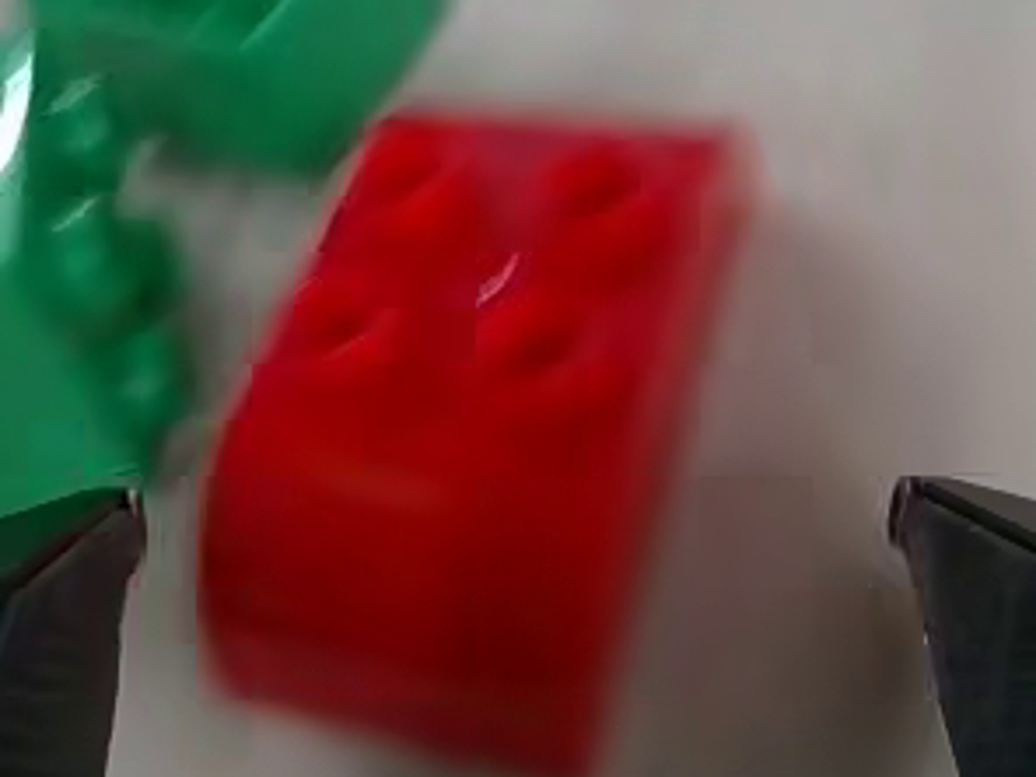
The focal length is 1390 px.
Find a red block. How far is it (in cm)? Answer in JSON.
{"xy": [449, 446], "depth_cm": 9.9}
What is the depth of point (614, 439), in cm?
9.8
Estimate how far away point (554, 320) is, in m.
0.104
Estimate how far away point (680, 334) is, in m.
0.110
